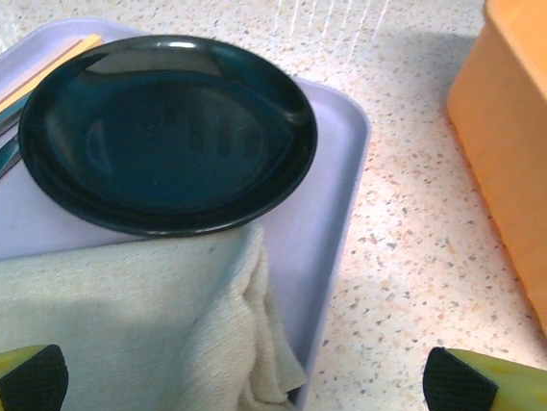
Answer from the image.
Find the left/right offset of the folded cloth @ (104, 337) relative to the tips of the gripper. Report lengths in cm. Around 4.8 cm to the left.
Distance the end effector must still advance to come level with the lavender tray @ (335, 192)? Report lengths in cm. 11.9 cm forward.
Q: in the gripper frame, how should the end effector translate to align with the orange container @ (509, 144)? Report lengths in cm. The move is 13.1 cm to the right and 2.7 cm up.
Is the black round plate @ (167, 130) inside 10 cm of the manipulator's finger tips? Write 1 for yes and 0 for no. 0
On which side, left or right, of the fingers is the lavender tray @ (335, 192)? Right!
